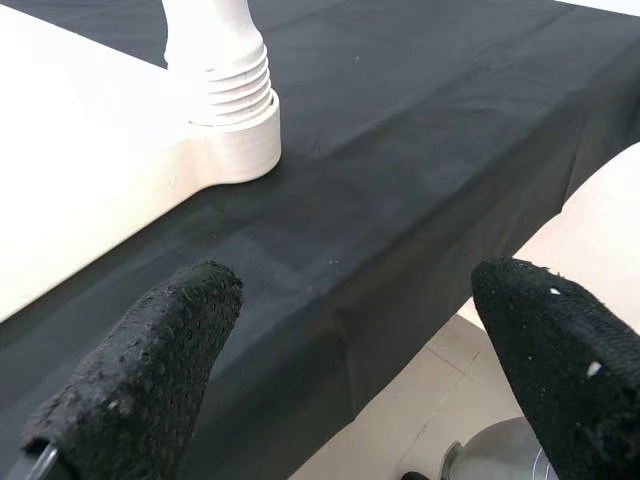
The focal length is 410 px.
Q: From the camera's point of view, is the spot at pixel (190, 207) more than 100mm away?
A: Yes
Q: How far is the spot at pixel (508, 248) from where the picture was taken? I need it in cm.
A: Roughly 34cm.
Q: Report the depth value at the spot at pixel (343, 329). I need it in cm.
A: It's 22cm away.
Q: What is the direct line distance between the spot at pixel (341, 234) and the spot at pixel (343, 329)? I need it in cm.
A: I'd say 5cm.
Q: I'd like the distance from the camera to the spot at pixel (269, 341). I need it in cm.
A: It's about 20cm away.
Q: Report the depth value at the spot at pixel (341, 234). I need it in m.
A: Roughly 0.24m.
